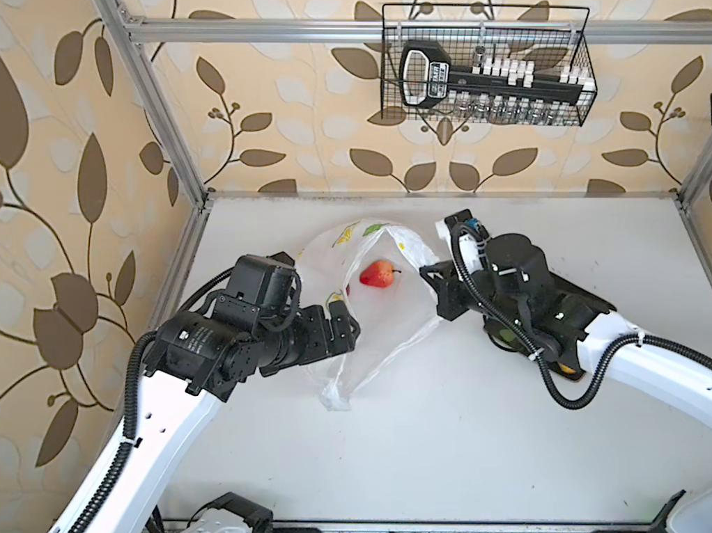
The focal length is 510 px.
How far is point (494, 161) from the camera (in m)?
1.194
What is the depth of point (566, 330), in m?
0.586
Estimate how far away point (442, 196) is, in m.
1.263
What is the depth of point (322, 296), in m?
0.888
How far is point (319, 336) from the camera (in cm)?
62.5
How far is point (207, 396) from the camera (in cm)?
45.4
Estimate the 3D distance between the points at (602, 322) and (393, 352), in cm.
35.9
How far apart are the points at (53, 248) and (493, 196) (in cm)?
88.4
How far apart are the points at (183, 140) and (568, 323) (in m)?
0.950
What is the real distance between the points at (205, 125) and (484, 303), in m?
0.827
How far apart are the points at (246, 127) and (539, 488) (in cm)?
91.4
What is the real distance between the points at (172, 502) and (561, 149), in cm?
101.8
